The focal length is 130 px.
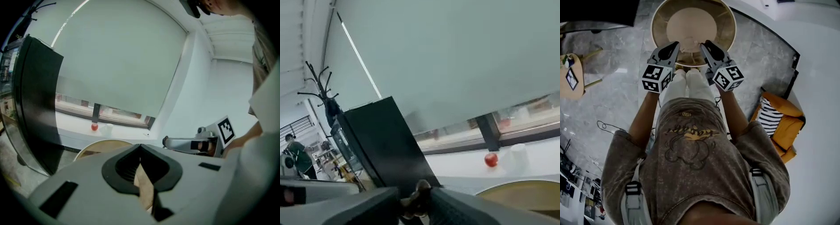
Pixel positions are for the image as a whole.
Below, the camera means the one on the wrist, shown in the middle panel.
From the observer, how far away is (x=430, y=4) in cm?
69.3

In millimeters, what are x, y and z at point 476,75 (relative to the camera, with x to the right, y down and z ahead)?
(307, -204, 705)

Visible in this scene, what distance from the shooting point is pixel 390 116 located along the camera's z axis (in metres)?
0.860

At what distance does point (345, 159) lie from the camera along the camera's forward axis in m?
0.923

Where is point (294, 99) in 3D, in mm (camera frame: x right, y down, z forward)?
(-3466, -440, 2961)

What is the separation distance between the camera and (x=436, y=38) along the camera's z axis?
2.508ft

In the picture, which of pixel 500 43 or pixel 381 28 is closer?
pixel 500 43

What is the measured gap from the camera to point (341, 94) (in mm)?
2160

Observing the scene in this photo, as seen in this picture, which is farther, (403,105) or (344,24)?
(344,24)

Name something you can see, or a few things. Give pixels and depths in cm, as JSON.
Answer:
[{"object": "red ball", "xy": [492, 160], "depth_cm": 69.1}]

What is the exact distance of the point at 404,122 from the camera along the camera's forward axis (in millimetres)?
921

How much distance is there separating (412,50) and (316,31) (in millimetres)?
1851

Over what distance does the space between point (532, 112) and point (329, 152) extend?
177.04 inches

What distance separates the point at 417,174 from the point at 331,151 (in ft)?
12.225

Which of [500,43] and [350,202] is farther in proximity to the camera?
[500,43]

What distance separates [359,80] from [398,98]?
2.222 ft

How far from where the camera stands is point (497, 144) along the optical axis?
2.673 ft

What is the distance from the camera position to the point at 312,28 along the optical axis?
1.523m
